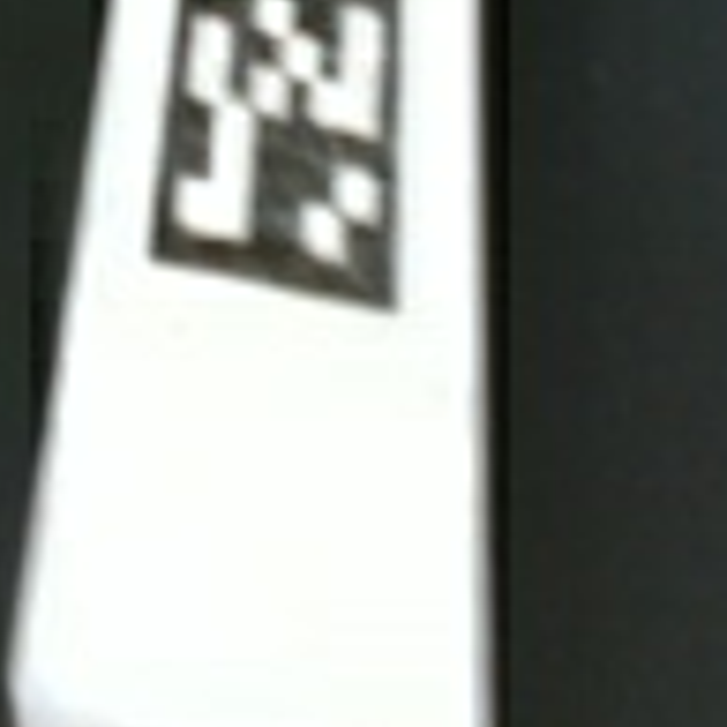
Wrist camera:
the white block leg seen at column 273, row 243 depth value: 0.091m
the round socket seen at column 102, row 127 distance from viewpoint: not in the image
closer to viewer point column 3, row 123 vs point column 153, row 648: point column 153, row 648
